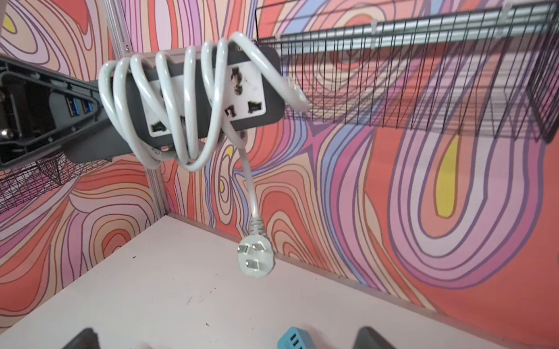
Camera distance of the spot at (204, 304)?
21.7 inches or so.
Where along the depth axis is the spot at (359, 232), counting from the camera?
The depth is 24.4 inches.
depth from camera for the spot at (140, 286)
Somewhere near 23.0 inches.
closest to cam between the spot at (243, 80) and the spot at (525, 236)?
the spot at (243, 80)
the depth at the spot at (121, 66)?
It's roughly 6.3 inches from the lens.
Work out how far the spot at (497, 347) is from the camera's viewpoint.
20.4 inches or so.
